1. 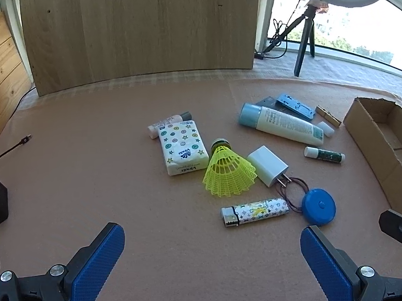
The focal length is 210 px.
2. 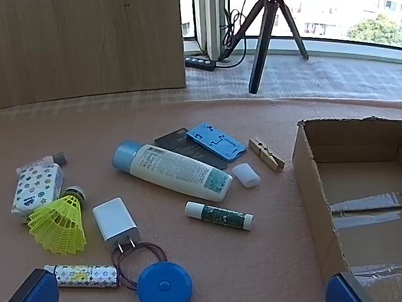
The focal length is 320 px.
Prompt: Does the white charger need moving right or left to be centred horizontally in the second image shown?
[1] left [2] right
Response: 2

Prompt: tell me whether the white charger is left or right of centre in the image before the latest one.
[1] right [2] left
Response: 1

